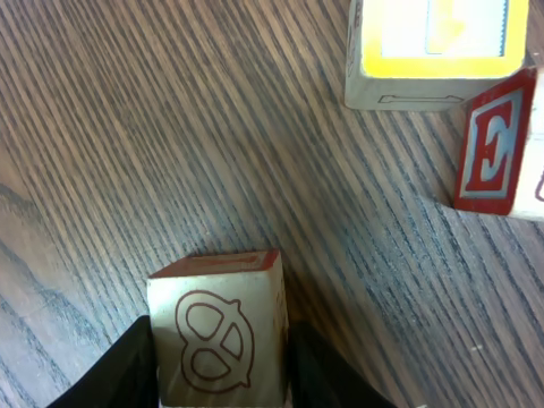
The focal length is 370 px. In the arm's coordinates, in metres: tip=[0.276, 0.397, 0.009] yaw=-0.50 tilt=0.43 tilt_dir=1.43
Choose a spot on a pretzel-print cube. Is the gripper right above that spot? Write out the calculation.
Pretzel-print cube: pixel (213, 329)
Where the gripper would land: (232, 337)
Offset right in the image ~ -0.003 m
Offset up in the image ~ 0.005 m
Image right, in the arm's axes = (cos(yaw), sin(yaw)) = (cos(-0.50), sin(-0.50)) = (0.878, -0.479)
Image up, in the arm's axes = (-sin(yaw), cos(yaw)) = (0.479, 0.878)
Move = offset right * image right + offset up * image up = -0.003 * (0.878, -0.479) + 0.005 * (0.479, 0.878) = (0.000, 0.006) m
New position = tip + move = (0.276, 0.397) + (0.000, 0.006) = (0.276, 0.403) m
Length of the move = sqrt(0.000**2 + 0.006**2) = 0.006 m
Lined up (within 0.02 m)? 0.006 < 0.02, so yes
